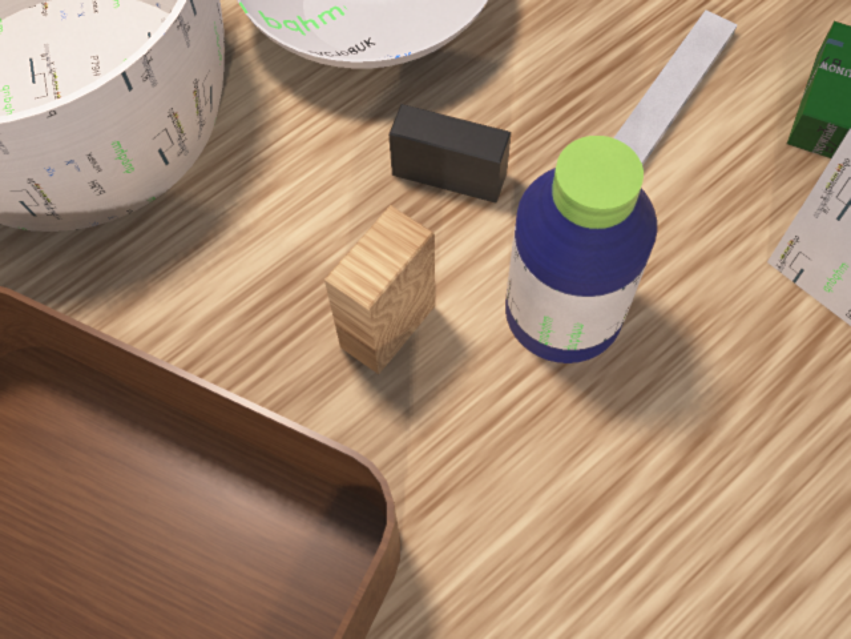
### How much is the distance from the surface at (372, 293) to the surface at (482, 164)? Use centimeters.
10.0 centimetres

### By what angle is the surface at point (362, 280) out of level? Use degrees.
0 degrees

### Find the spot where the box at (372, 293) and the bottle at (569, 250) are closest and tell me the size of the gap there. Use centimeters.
3.1 centimetres

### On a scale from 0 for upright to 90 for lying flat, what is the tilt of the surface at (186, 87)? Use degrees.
4 degrees

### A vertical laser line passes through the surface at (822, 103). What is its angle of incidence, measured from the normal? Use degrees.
0 degrees

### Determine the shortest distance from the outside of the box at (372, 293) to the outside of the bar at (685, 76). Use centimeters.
11.1 centimetres

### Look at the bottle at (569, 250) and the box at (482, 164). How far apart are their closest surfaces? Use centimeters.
3.5 centimetres

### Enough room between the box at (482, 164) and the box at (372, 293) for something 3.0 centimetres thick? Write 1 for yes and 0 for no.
1

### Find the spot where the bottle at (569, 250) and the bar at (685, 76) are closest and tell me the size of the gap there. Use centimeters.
5.1 centimetres

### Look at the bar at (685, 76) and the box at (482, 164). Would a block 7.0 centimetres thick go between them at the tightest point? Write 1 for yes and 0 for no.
0

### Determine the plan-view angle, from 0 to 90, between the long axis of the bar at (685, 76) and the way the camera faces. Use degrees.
36 degrees

